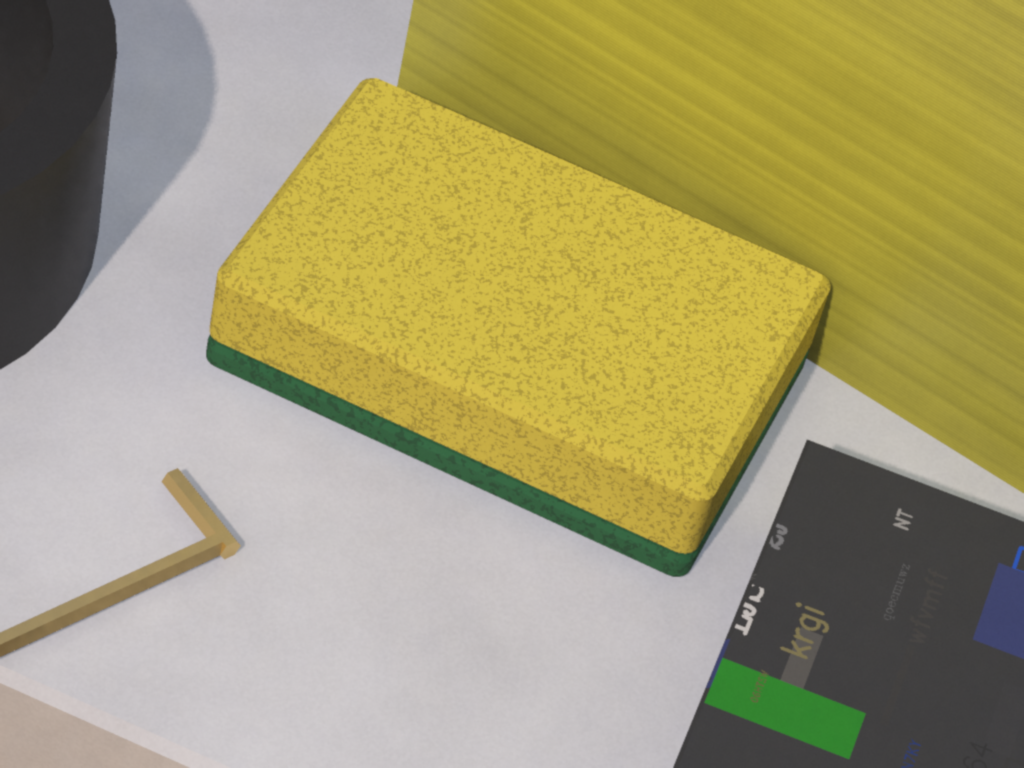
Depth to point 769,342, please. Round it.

63 cm

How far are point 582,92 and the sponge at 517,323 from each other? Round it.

6 cm

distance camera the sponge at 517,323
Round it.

62 cm

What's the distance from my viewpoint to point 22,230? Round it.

60 cm

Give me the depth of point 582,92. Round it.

66 cm

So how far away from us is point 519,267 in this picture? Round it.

63 cm

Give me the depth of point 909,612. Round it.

59 cm

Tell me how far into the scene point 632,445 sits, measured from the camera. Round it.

61 cm

